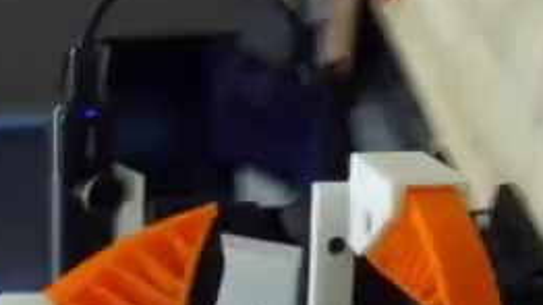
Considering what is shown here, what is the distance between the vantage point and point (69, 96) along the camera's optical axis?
37.6 centimetres

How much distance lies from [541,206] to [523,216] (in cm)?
2.1

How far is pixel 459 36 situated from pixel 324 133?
16.88 inches

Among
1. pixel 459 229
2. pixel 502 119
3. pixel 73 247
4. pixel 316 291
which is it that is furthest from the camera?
pixel 502 119

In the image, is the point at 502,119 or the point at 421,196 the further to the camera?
the point at 502,119

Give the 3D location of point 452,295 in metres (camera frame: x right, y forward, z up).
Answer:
(0.059, 0.238, -0.046)

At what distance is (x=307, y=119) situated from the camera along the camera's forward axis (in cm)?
111.2

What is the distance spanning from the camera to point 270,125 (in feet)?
3.811

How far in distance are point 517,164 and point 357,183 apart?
0.914ft

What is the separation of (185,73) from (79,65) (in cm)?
148.8

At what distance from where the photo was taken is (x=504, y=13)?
1.840ft

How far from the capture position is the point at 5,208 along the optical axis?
3.022 meters

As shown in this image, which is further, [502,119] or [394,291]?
[502,119]

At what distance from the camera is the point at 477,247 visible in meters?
0.251

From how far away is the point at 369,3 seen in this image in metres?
1.313

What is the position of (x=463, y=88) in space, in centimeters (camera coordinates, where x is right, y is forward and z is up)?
(16.8, 64.9, 5.7)

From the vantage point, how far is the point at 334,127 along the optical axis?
3.430 ft

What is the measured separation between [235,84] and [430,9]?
46.4cm

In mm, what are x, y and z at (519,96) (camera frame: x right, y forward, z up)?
(182, 540, 42)

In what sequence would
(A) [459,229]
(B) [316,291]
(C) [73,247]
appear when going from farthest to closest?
(C) [73,247]
(B) [316,291]
(A) [459,229]

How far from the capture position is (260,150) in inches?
47.58

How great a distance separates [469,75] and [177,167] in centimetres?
142.4
